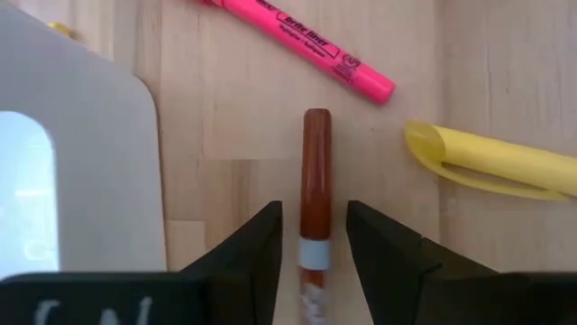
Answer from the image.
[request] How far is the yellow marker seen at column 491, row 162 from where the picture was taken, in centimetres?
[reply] That's 9.4 cm.
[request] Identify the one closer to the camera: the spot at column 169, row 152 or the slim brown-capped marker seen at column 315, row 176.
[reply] The slim brown-capped marker seen at column 315, row 176, I think.
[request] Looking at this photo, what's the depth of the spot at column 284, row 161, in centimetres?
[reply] The spot at column 284, row 161 sits about 11.2 cm away.
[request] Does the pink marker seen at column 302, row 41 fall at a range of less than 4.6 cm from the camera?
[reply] No
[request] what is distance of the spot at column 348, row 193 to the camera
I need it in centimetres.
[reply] About 10.7 cm.
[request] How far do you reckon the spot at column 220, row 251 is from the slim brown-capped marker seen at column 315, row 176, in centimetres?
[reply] It comes to 4.3 cm.
